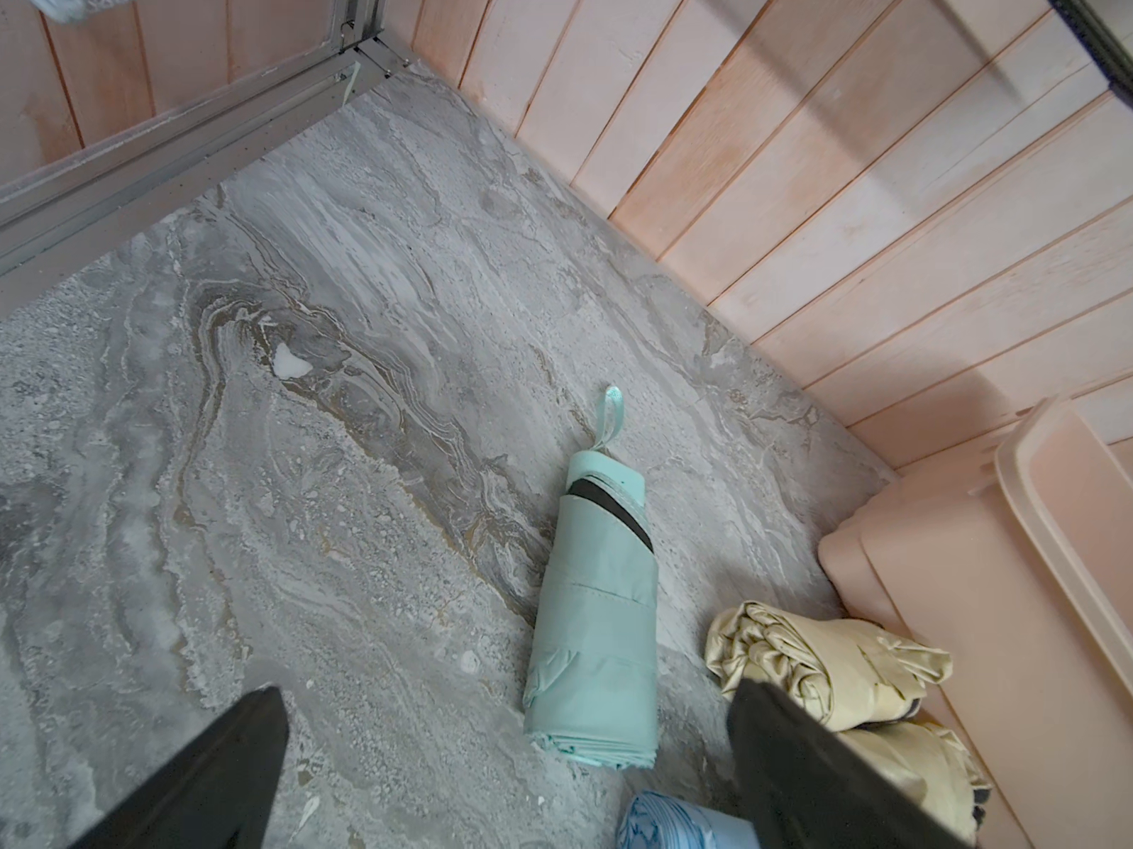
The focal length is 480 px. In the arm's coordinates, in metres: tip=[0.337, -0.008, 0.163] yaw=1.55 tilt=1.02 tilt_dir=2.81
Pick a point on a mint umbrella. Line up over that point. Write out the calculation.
Mint umbrella: at (599, 624)
Spot straight below the gripper: (362, 700)
Offset right in the picture ≈ 0.107 m
Offset up in the picture ≈ 0.031 m
Picture right, in the arm's axes = (cos(yaw), sin(yaw)) = (cos(1.55), sin(1.55)) = (0.021, 1.000)
Picture up, in the arm's axes = (-sin(yaw), cos(yaw)) = (-1.000, 0.021)
Move = offset right * picture right + offset up * picture up = 0.107 * (0.021, 1.000) + 0.031 * (-1.000, 0.021) = (-0.029, 0.108) m
New position = tip + move = (0.337, -0.008) + (-0.029, 0.108) = (0.308, 0.100) m
Length of the move = sqrt((-0.029)^2 + 0.108^2) = 0.112 m
Lined up before the move (within 0.02 m)? 0.112 >= 0.02, so no
